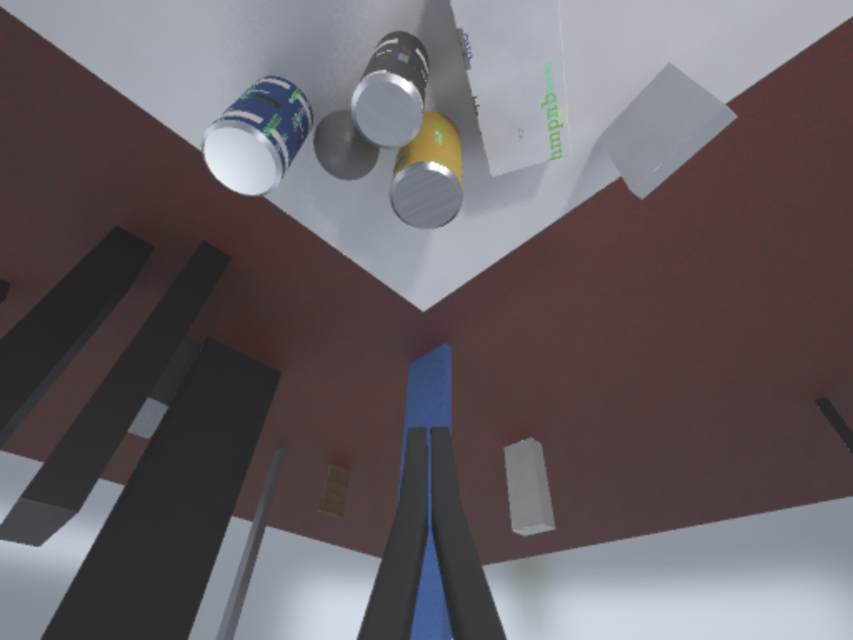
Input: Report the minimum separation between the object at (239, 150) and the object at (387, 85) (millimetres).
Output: ~75 mm
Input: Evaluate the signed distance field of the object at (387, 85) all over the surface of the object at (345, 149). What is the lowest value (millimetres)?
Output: ~27 mm
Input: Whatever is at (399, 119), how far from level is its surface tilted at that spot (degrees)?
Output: ~0°
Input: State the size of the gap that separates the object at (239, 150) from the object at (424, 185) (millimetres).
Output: ~92 mm
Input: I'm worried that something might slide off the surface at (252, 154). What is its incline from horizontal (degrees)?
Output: ~0°
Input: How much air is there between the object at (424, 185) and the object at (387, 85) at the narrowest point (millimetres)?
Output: ~21 mm
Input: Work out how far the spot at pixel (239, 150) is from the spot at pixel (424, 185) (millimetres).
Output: ~154 mm
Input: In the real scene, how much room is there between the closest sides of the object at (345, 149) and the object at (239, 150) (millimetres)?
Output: ~8 mm
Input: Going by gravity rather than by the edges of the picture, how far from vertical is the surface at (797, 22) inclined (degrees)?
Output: ~90°
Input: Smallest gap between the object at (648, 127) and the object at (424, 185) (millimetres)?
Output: ~145 mm
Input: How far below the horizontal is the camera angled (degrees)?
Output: ~44°
